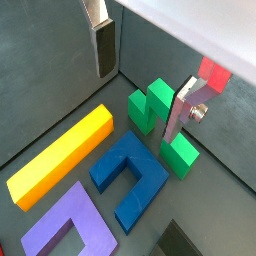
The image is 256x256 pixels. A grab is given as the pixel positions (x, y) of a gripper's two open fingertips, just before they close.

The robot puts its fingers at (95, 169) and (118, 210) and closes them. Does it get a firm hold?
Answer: No

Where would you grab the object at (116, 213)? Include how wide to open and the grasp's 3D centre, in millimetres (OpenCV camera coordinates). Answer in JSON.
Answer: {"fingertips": [[106, 145], [128, 181]], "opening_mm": 74, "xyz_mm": [-16, 49, 306]}

